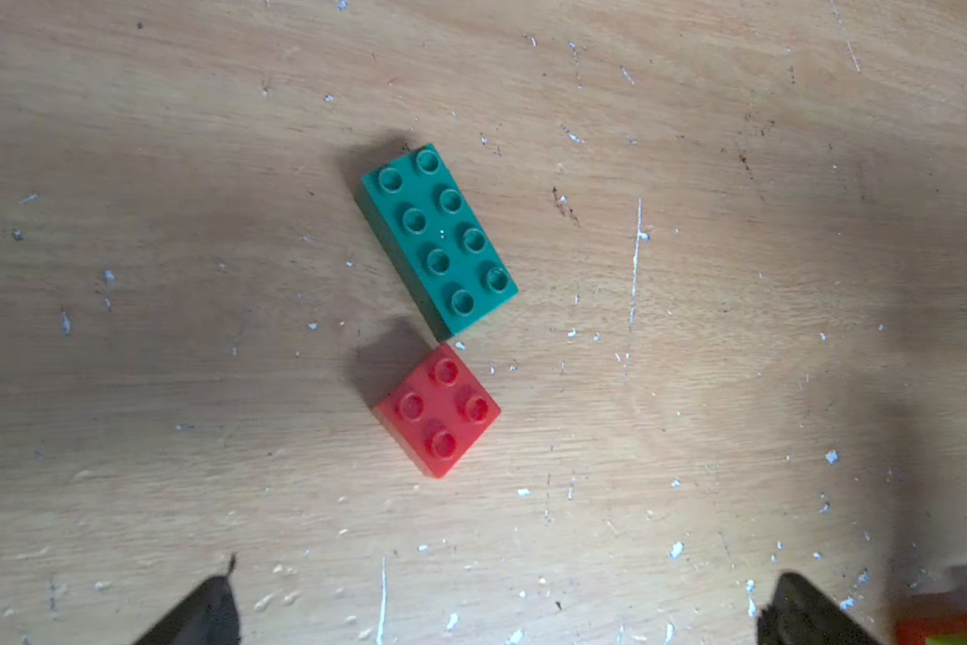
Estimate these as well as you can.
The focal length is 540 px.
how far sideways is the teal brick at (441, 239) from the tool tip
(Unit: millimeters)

17 millimeters to the left

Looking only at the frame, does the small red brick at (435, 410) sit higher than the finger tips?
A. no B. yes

B

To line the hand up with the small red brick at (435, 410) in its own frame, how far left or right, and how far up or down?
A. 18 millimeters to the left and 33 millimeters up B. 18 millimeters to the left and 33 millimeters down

B

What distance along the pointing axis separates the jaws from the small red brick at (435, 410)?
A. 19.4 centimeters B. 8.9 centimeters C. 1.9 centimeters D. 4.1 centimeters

B

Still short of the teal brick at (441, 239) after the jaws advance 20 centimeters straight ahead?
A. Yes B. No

B

